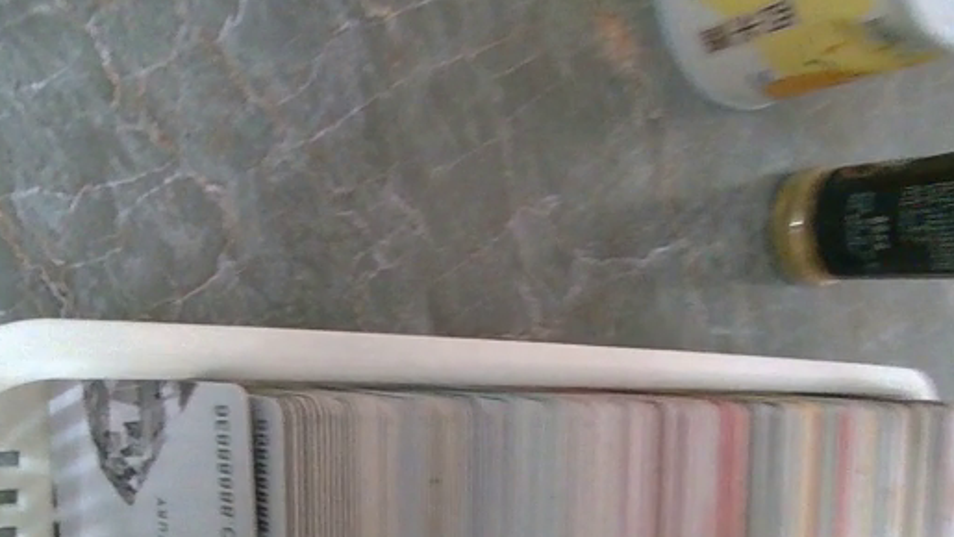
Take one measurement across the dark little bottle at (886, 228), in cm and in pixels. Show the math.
Real span ~ 3.5 cm
Opposite edges: (885, 162), (888, 279)
Apparent span = sqrt((888 - 885)**2 + (279 - 162)**2) = 117 px
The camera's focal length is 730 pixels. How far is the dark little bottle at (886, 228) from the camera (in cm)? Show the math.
Depth = focal length * real span / apparent span = 730 * 3.5 / 117 = 21.8 cm
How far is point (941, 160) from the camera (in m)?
0.200
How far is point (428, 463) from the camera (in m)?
0.118
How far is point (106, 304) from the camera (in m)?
0.144
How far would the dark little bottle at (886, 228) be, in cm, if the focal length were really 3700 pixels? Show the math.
Depth = focal length * real span / apparent span = 3700 * 3.5 / 117 = 110.7 cm
